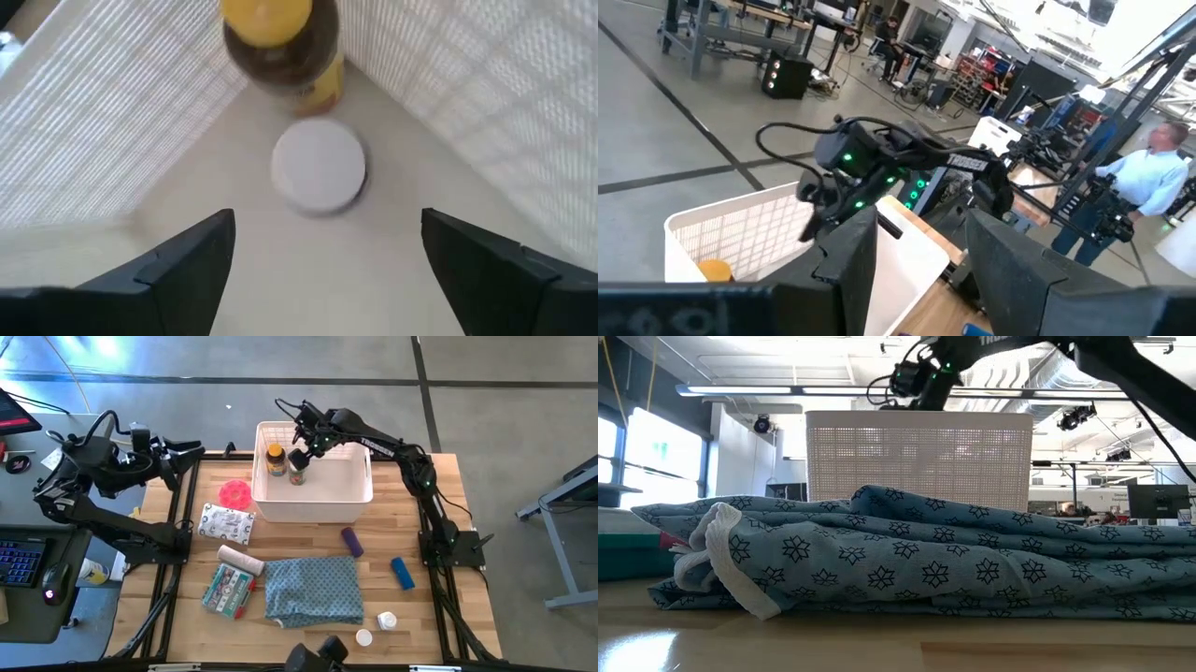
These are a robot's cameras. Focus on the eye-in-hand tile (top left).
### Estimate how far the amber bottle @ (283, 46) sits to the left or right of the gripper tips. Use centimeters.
2.2 cm left.

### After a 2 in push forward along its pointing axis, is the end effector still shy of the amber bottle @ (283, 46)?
Yes.

